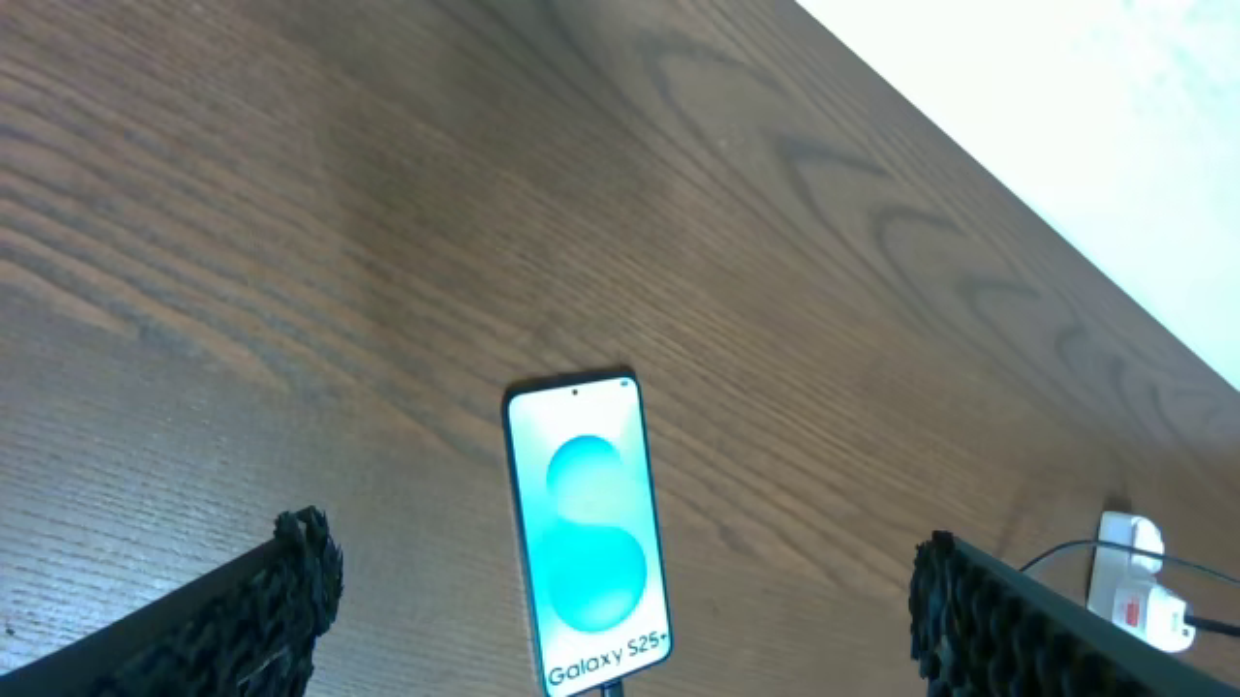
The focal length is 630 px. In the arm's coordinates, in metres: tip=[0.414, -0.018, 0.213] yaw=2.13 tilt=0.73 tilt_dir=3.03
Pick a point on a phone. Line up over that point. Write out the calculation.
Phone: at (574, 423)
Spot straight below the gripper: (388, 458)
Gap right in the picture ≈ 0.088 m
Gap up in the picture ≈ 0.016 m
Picture right, in the arm's axes = (cos(yaw), sin(yaw)) = (cos(2.13), sin(2.13)) = (-0.531, 0.848)
Picture up, in the arm's axes = (-sin(yaw), cos(yaw)) = (-0.848, -0.531)
Move = gap right * picture right + gap up * picture up = 0.088 * (-0.531, 0.848) + 0.016 * (-0.848, -0.531) = (-0.060, 0.066) m
New position = tip + move = (0.414, -0.018) + (-0.060, 0.066) = (0.354, 0.048) m
Length of the move = sqrt((-0.060)^2 + 0.066^2) = 0.089 m
Lined up to begin with (within 0.02 m)? 0.089 >= 0.02, so no
